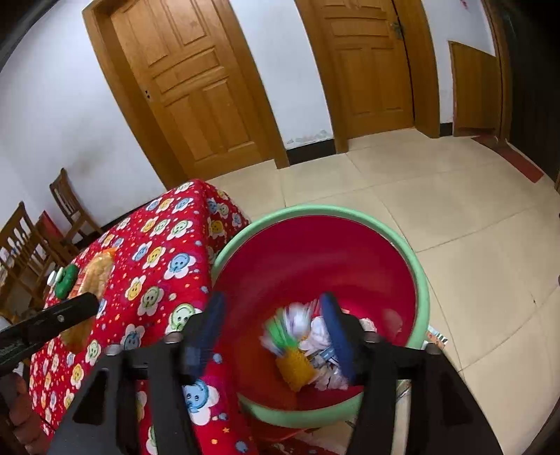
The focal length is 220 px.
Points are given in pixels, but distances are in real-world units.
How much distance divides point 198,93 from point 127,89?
0.56 m

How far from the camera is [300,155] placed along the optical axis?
1441 mm

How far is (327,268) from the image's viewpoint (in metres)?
0.32

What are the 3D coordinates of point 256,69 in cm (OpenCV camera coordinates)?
(-11.4, -102.0, 99.7)

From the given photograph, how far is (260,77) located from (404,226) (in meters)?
1.15

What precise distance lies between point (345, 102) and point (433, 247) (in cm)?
124.5

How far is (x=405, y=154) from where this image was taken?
4.017ft

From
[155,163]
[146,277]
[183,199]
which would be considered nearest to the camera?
[146,277]

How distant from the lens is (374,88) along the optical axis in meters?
1.25

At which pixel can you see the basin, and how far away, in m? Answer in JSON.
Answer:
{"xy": [424, 290], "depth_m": 0.148}

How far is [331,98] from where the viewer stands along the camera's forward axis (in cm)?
114.9

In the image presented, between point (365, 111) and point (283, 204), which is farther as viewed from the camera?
point (365, 111)

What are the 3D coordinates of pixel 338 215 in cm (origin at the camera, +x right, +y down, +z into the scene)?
(7.7, -2.9, 25.6)

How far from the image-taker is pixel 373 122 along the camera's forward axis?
4.774 ft

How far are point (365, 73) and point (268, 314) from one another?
1.75 metres

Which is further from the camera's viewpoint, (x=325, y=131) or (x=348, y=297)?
(x=325, y=131)

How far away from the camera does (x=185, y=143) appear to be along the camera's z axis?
150.7cm

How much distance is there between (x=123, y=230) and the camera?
36.1 centimetres
